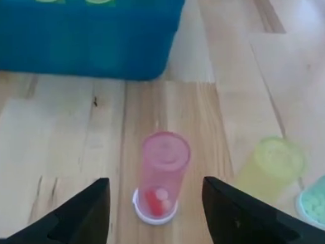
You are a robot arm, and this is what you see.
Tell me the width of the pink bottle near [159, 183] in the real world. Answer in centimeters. Approx. 2.1 centimeters
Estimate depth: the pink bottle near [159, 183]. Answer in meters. Approx. 0.131 meters
